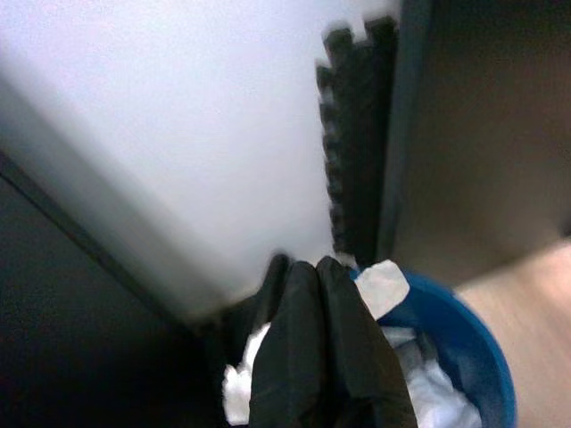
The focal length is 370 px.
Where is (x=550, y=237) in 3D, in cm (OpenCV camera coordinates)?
(59.3, 5.1, 80.2)

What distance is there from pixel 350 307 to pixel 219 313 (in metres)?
0.838

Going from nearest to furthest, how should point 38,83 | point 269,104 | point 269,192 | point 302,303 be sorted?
point 302,303 < point 38,83 < point 269,104 < point 269,192

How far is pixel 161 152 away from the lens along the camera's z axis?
0.489 meters

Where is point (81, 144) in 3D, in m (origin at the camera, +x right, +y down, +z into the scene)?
(-0.254, -0.087, 0.438)

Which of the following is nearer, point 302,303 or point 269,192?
point 302,303

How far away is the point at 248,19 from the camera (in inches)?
15.39

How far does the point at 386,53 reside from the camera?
0.444 m

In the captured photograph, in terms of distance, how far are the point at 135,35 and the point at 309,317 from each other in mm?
390

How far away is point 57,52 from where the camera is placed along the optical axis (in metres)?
0.351

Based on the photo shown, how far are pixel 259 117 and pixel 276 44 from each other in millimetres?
103

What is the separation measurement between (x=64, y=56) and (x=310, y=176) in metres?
0.393

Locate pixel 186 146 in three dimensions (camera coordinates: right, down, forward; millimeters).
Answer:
(-140, -94, 495)

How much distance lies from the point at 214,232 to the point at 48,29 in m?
0.401

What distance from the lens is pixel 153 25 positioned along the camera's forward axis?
0.363 meters

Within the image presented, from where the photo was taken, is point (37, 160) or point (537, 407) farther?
point (537, 407)

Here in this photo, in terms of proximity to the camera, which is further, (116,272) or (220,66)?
(116,272)

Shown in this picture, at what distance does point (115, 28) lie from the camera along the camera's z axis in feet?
1.159

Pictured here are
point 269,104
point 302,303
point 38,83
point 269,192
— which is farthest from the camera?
point 269,192

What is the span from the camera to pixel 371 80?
46.9 centimetres

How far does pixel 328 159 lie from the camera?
57.4cm

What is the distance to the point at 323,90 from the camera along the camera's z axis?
48.0 cm

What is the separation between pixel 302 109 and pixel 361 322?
1.543 ft
